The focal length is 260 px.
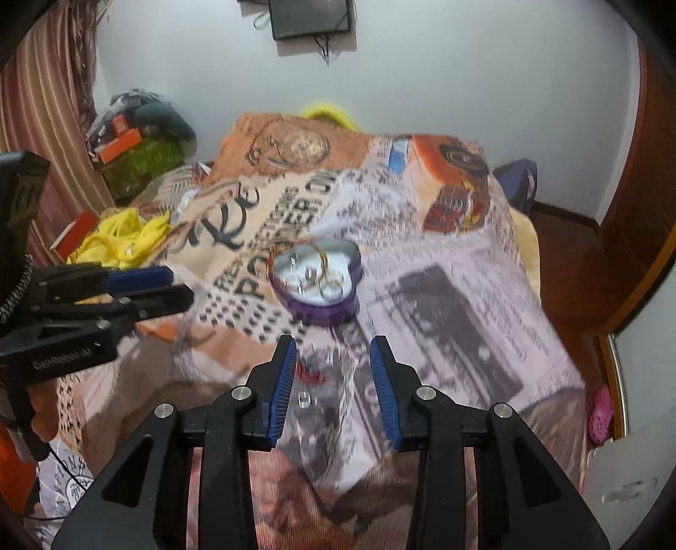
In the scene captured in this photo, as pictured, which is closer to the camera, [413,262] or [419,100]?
[413,262]

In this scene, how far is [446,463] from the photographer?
0.048 meters

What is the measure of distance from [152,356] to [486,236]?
44.5cm

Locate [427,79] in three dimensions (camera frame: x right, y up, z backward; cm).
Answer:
(49.8, 101.6, -96.4)

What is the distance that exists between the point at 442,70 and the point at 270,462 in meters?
1.531

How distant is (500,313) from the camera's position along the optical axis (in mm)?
225

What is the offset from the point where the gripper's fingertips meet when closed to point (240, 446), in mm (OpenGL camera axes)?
(-24, -6, 76)

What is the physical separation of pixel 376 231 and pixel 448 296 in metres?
0.145

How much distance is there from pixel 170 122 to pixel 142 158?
29.4cm

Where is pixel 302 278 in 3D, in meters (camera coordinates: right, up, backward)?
(-0.028, 0.001, -0.270)

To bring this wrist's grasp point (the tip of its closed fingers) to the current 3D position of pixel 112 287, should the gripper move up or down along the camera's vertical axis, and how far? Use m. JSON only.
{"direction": "up", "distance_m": 0.031}

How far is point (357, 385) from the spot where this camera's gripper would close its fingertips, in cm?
8.3

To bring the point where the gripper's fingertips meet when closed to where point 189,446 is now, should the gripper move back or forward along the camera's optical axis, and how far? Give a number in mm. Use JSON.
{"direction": "back", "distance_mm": 73}

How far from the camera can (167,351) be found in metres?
0.200

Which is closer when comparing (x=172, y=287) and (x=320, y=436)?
(x=172, y=287)

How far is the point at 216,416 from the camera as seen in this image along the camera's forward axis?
6.1 centimetres

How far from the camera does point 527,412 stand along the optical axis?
5.84 inches

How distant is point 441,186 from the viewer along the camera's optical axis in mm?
515

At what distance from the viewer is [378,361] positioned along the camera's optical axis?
0.105m

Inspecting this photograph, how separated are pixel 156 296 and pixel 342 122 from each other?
142.3 cm

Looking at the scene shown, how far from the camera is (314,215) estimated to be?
36.0 cm

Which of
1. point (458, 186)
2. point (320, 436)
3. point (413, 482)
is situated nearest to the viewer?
point (413, 482)

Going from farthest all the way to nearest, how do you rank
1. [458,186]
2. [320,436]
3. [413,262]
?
[458,186] → [413,262] → [320,436]

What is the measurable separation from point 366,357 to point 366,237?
176 millimetres

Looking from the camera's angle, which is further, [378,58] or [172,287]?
[378,58]

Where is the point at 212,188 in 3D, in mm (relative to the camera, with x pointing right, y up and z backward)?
(-290, 226, -573)

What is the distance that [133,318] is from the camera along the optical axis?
11.1 cm
